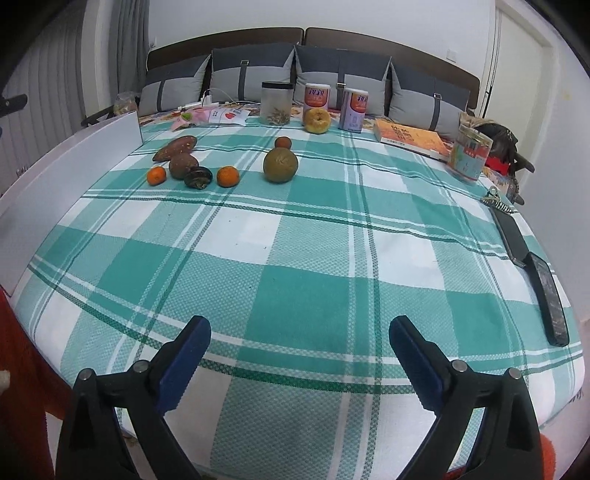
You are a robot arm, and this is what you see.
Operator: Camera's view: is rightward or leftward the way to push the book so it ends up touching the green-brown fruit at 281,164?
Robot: leftward
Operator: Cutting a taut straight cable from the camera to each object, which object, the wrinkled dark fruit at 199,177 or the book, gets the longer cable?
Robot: the book
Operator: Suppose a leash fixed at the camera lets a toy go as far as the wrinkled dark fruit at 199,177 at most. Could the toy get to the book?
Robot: no
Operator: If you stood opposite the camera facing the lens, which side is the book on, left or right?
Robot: left
